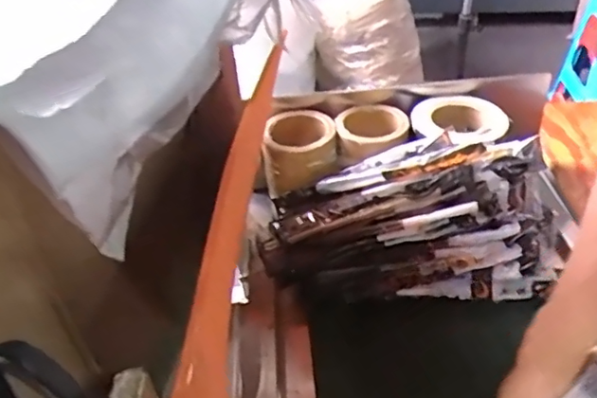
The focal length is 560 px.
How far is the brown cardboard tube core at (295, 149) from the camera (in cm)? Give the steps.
Edges: (297, 110), (297, 190)
Actual span ≈ 10.4 cm
Span in pixels = 190 - 110 = 80 px
Depth = focal length · actual span / span in pixels = 560 · 10.4 / 80 = 72.8 cm
